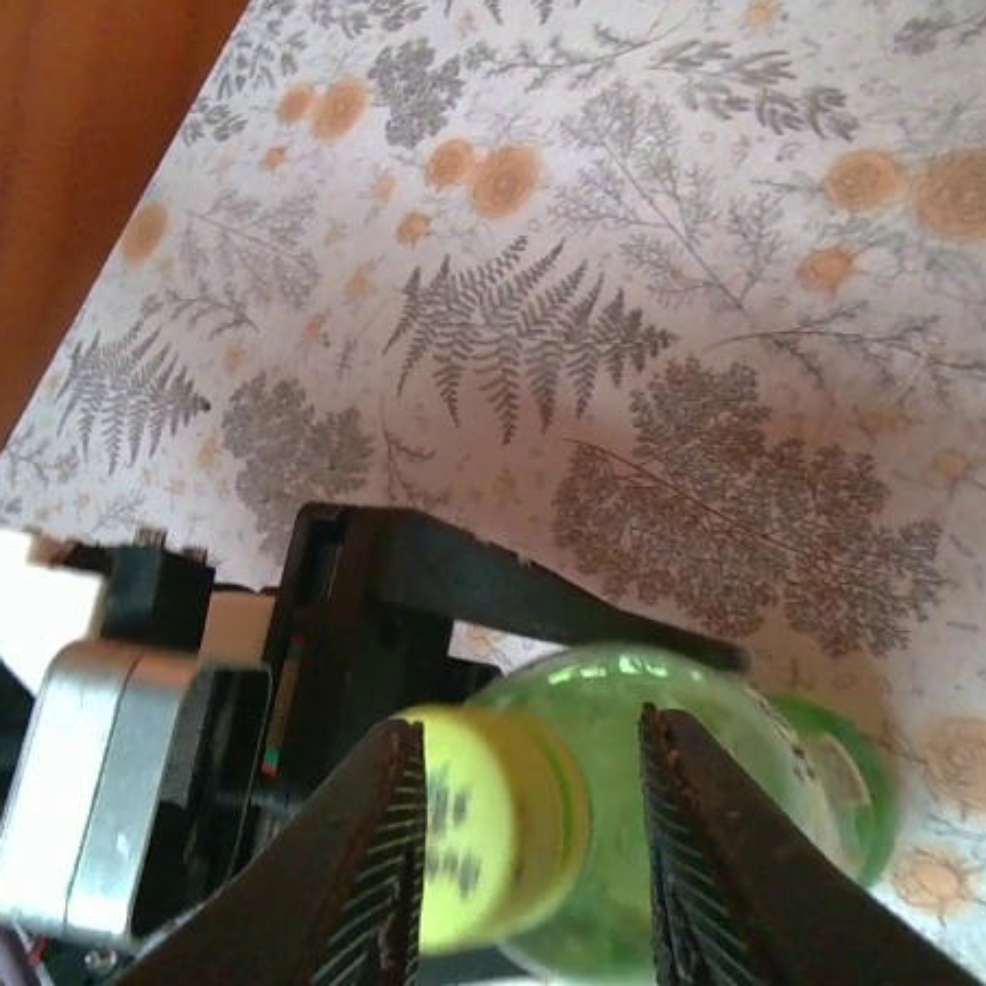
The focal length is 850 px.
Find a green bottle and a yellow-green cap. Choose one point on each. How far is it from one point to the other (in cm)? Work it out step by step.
Green bottle: at (537, 875), depth ≈ 10.7 cm
Yellow-green cap: at (507, 795), depth ≈ 10.5 cm
Offset in the image plane ≈ 1.2 cm
Depth offset = 10.7 - 10.5 = 0.2 cm
Total distance = √(offset in the image plane² + depth offset²) = √(1.2² + 0.2²) = 1.2 cm
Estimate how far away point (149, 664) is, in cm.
12.5
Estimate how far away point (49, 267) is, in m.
0.640
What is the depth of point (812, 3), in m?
0.369
